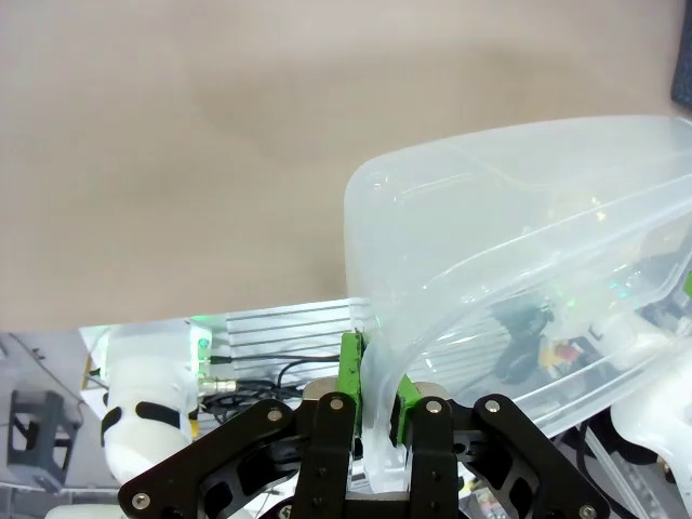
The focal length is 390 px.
**Which one is less deep in the scene, pixel x=257, y=268 or pixel x=141, y=208?**
Pixel x=141, y=208

**How far away does pixel x=613, y=30 sit from the point where this was shot (m)?**
Approx. 0.312 m

**What depth does the camera see pixel x=599, y=62 at (m)?**
Approx. 0.334 m

**Depth estimate for pixel x=327, y=90, please. [m]**
Approx. 0.294 m

**Could you check if pixel x=238, y=114 is closer to the camera than 0.2 m?**
No

**Let me know the depth of pixel x=320, y=131. [m]**
Approx. 0.314 m

